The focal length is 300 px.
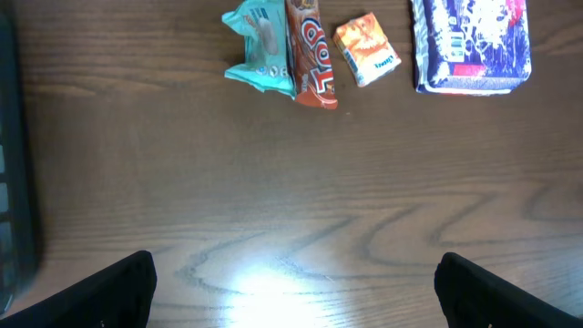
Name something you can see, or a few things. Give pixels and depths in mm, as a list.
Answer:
- brown wood-grain table (273,182): 354 mm
- flat purple box (472,46): 327 mm
- crumpled teal plastic packet (260,50): 319 mm
- long red-brown candy bar wrapper (310,55): 330 mm
- small orange carton (366,48): 341 mm

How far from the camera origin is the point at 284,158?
1.170ft

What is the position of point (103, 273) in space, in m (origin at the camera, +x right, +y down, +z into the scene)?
(-0.050, 0.029, 0.077)

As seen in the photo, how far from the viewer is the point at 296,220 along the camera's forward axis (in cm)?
35.5

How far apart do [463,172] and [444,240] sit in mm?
91

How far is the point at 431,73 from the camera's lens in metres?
0.34

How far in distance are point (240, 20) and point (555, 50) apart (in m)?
0.43

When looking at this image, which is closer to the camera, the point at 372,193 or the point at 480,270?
the point at 480,270

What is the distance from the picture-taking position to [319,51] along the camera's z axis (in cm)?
32.6

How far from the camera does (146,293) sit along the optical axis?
9.6 cm

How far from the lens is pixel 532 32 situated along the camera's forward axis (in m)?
0.40

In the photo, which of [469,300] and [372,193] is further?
[372,193]

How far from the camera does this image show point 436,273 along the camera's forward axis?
0.10 metres

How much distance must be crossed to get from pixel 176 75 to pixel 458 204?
0.39 meters

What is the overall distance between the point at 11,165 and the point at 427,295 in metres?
0.48

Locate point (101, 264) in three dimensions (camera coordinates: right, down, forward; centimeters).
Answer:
(-21.5, 11.2, 32.7)

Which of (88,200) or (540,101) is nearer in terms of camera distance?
(88,200)

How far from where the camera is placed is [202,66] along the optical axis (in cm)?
34.8
